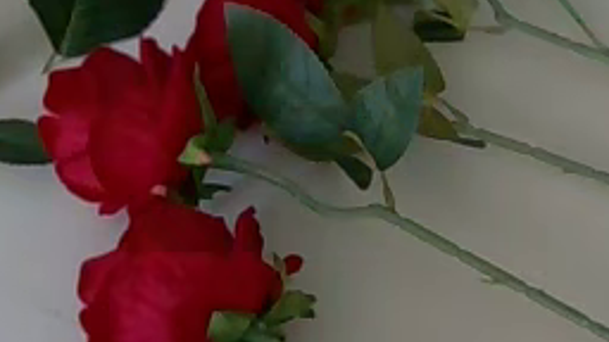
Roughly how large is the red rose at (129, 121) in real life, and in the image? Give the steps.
Real size ≈ 6.6 cm
Endpoints: (52, 156), (193, 92)
Apparent size = √((193 - 52)² + (156 - 92)²) = 155 px
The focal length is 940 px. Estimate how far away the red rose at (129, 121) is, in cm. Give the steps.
Depth = focal length × real size / apparent size = 940 × 6.6 / 155 = 40.0 cm
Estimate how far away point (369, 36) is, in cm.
50.7
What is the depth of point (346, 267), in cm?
44.4
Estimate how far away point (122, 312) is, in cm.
35.6
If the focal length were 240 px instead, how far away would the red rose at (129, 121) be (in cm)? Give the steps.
Depth = focal length × real size / apparent size = 240 × 6.6 / 155 = 10.2 cm
